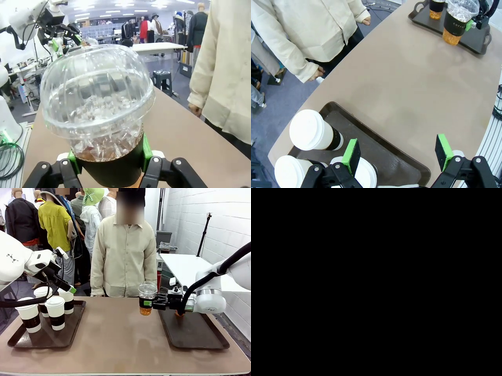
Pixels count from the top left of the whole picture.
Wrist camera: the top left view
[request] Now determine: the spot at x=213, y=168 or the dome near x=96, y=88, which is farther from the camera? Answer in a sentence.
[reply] Checking the spot at x=213, y=168 against the dome near x=96, y=88, the farther from the camera turns out to be the spot at x=213, y=168.
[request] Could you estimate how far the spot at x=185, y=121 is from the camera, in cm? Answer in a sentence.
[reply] Measured from the camera, the spot at x=185, y=121 is 45.2 centimeters away.
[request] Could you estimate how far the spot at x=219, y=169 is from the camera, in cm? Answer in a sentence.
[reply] In this image, the depth of the spot at x=219, y=169 is roughly 26.5 centimeters.
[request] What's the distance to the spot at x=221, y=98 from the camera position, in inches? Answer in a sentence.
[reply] Relative to the camera, the spot at x=221, y=98 sits at a depth of 16.1 inches.
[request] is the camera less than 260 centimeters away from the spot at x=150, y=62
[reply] No.
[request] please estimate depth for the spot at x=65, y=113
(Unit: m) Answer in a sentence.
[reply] Measured from the camera, the spot at x=65, y=113 is 0.081 meters away.
